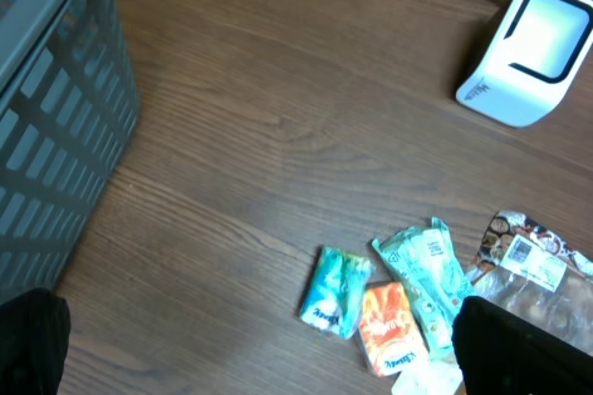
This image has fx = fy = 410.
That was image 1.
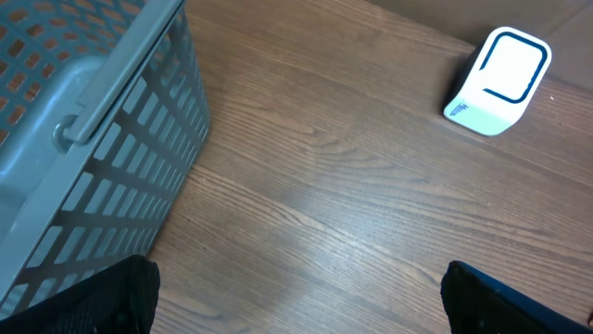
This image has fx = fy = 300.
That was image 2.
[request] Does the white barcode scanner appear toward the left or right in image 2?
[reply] right
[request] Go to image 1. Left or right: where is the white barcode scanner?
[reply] right
